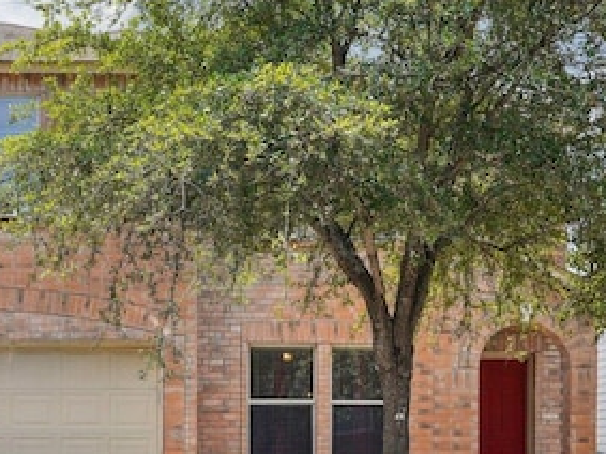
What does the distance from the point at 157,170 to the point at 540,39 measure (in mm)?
2905

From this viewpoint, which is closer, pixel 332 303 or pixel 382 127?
pixel 382 127

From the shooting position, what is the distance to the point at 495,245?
9710mm

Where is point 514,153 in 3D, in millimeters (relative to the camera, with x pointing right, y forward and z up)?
(1417, 7960, 493)

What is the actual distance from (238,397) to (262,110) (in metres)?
7.83

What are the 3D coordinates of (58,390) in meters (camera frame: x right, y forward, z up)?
(-2.94, 13.55, -1.98)

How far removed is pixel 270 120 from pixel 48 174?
9.20 feet

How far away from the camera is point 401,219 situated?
771 centimetres

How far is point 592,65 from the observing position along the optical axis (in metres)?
8.42

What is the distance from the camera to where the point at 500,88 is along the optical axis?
8.27 m

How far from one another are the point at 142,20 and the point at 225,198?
3190 mm

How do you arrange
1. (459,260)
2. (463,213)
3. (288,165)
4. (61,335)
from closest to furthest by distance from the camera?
(288,165) → (463,213) → (459,260) → (61,335)

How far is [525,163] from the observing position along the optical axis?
7948 millimetres

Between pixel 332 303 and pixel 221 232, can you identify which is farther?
pixel 332 303

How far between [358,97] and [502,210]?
165 centimetres

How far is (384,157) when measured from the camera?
24.5 ft

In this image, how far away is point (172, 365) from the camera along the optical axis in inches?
527

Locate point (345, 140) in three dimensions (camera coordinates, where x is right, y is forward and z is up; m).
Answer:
(0.26, 7.12, 0.53)

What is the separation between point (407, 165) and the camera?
7.61 metres

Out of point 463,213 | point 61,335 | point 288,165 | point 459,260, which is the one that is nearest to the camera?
point 288,165

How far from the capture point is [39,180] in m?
9.41

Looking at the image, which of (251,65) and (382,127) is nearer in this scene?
(382,127)

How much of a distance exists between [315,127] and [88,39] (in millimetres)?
3663
